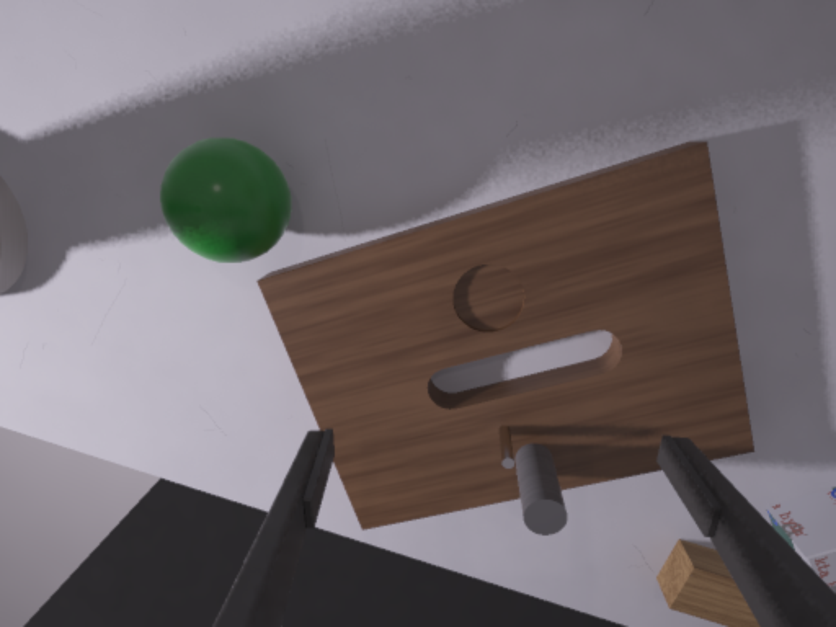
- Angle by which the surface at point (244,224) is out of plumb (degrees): 51
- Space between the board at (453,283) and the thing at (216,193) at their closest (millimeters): 13
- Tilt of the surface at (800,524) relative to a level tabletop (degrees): 90
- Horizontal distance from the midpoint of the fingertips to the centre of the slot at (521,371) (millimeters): 30
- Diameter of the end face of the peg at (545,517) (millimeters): 20
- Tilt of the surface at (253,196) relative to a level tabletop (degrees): 48
